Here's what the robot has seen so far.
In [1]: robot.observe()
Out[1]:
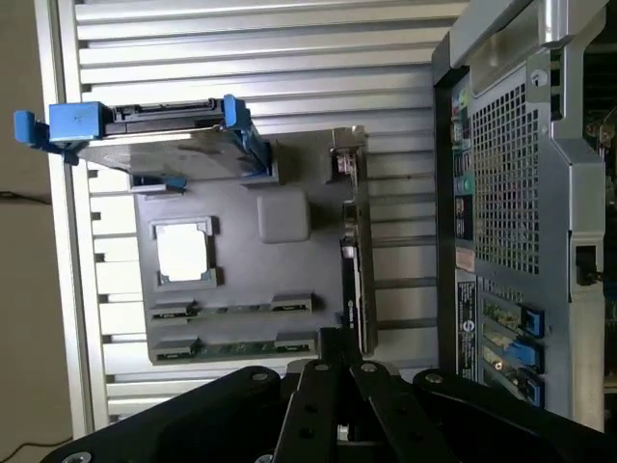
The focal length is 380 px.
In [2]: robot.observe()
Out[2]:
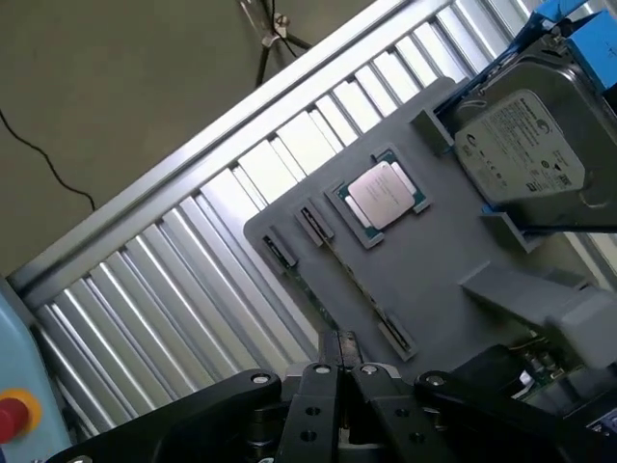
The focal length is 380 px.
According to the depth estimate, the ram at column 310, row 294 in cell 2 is 30 centimeters from the camera.
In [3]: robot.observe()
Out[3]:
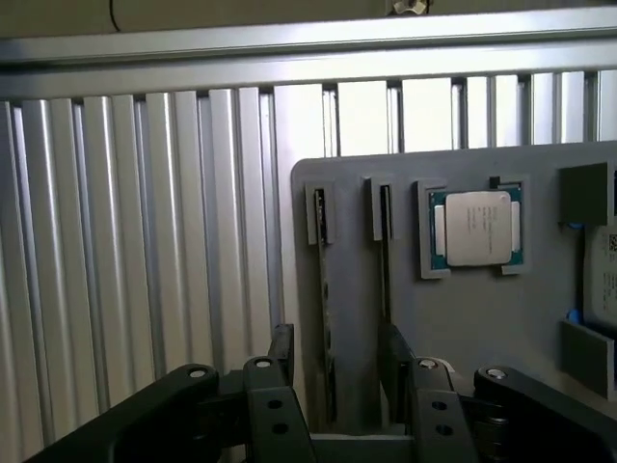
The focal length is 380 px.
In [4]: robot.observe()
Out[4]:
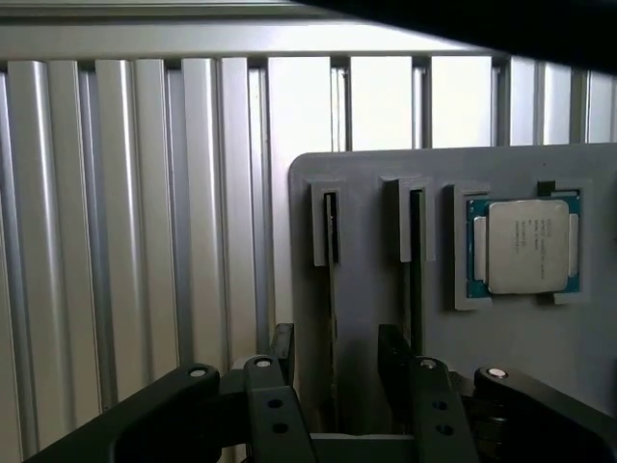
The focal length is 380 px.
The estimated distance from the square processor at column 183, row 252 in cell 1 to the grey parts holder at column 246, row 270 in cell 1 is 6 centimeters.
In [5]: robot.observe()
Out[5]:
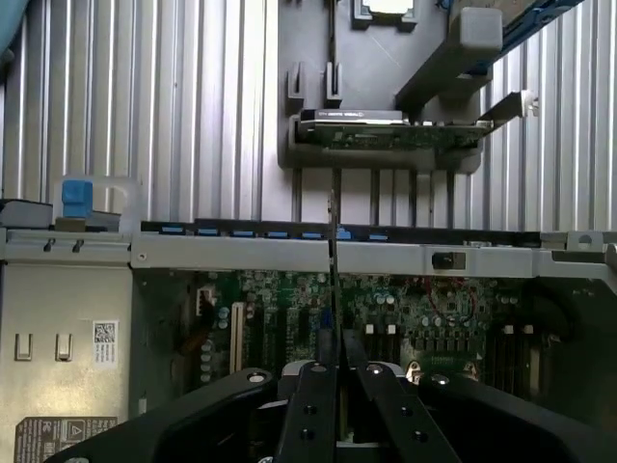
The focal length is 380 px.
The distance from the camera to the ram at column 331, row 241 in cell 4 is 15 centimeters.
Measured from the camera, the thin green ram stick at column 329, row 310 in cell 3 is 24 centimeters away.
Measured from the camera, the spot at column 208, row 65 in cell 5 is 37 centimeters away.
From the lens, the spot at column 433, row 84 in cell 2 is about 30 centimeters away.
